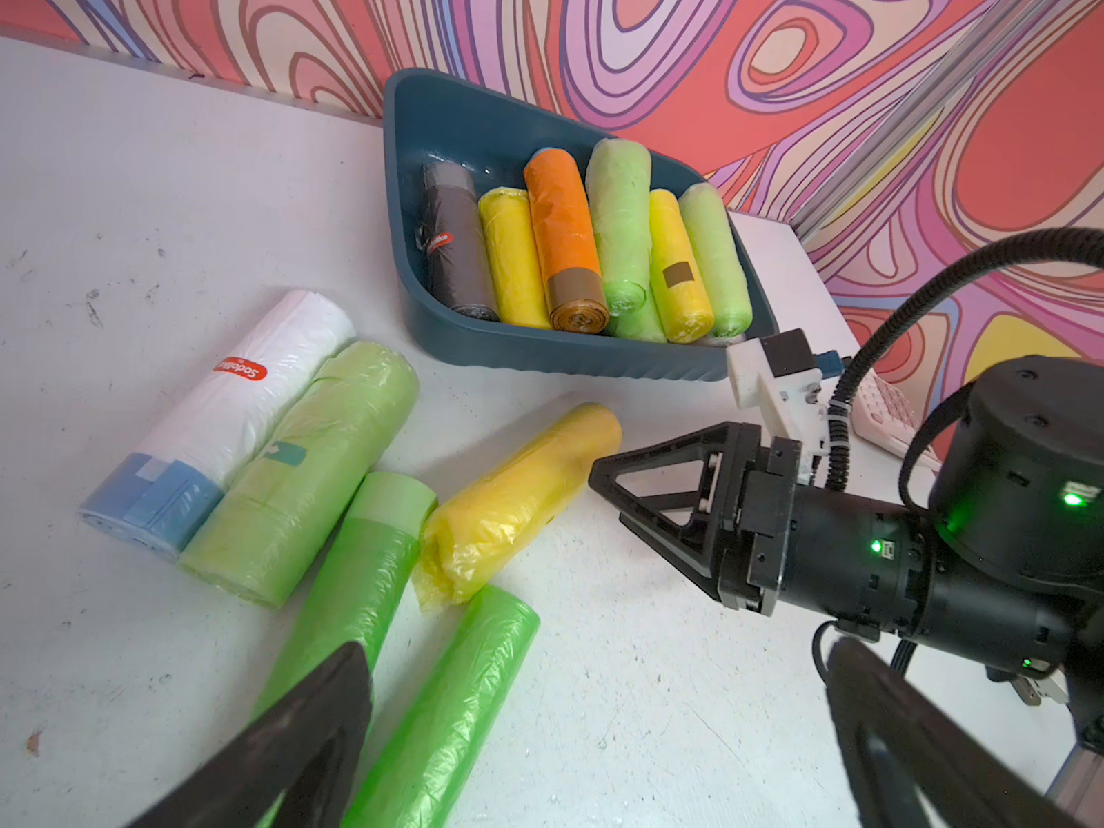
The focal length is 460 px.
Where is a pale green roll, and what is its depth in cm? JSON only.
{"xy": [252, 550], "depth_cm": 20.4}
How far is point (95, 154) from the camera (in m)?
0.299
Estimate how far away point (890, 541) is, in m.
0.204
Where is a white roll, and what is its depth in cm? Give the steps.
Position in the image: (151, 504)
Edges: (189, 392), (254, 453)
Span in pixels = √((254 - 189)² + (453 - 392)²) = 89 px
True span ≈ 4.2 cm
Distance = focal length · true span / span in pixels = 460 · 4.2 / 89 = 21.7 cm
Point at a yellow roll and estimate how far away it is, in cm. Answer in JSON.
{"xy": [496, 515], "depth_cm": 26.0}
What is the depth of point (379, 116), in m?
0.458
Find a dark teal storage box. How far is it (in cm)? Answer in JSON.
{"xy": [446, 119], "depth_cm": 40.7}
